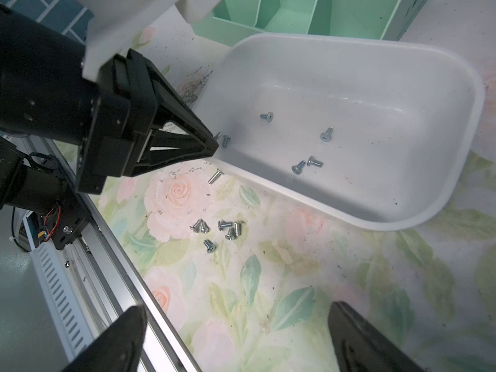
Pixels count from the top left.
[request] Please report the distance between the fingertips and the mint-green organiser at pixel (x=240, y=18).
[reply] Around 15.4 in to the mint-green organiser.
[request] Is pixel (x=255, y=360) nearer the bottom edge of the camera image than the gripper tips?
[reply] Yes.
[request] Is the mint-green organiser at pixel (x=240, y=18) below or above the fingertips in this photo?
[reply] In the photo, the mint-green organiser at pixel (x=240, y=18) is above the fingertips.
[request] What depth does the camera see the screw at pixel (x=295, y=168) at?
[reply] About 9.9 in from the camera.
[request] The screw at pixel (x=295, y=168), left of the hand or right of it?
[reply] Right for the screw at pixel (x=295, y=168).
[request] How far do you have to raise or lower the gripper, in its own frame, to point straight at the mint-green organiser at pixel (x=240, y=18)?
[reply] It's 6.7 in up.
